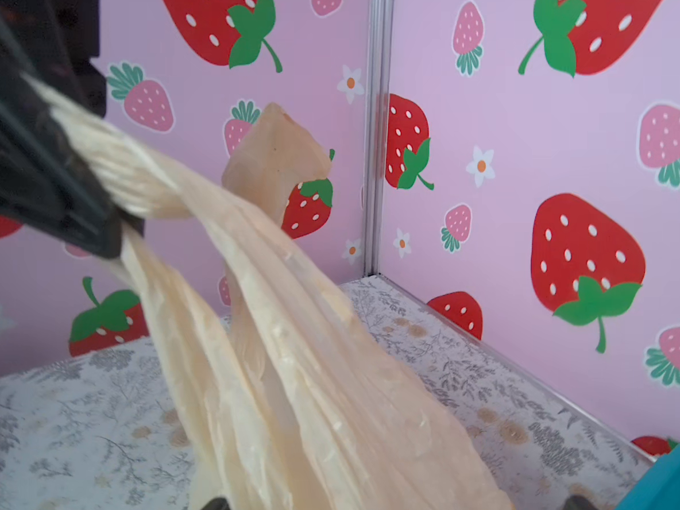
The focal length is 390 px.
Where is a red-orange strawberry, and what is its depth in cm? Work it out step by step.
Pixel: (586, 256)
Edges: (532, 233), (630, 304)
Apparent size = √((630 − 532)² + (304 − 233)²) = 121 px
Physical size ≈ 17.2 cm
Distance = focal length × physical size ÷ apparent size = 390 × 17.2 ÷ 121 = 55.4 cm
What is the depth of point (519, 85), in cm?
58.6
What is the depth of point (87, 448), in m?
0.467
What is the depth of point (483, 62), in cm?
62.4
